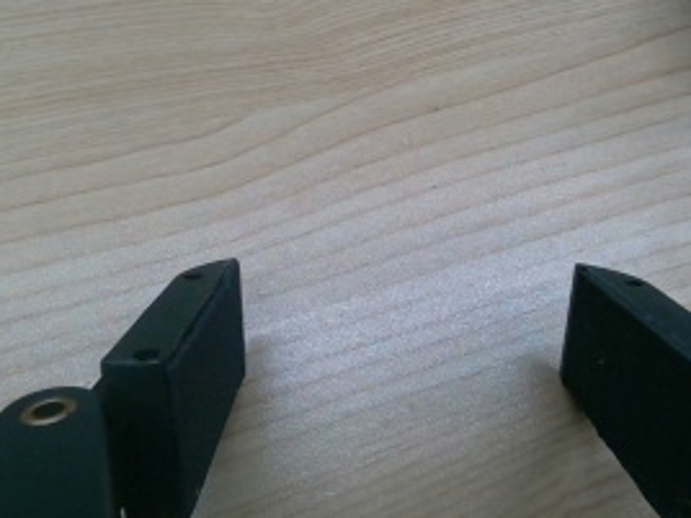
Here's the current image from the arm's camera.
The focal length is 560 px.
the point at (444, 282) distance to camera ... 12.0 centimetres
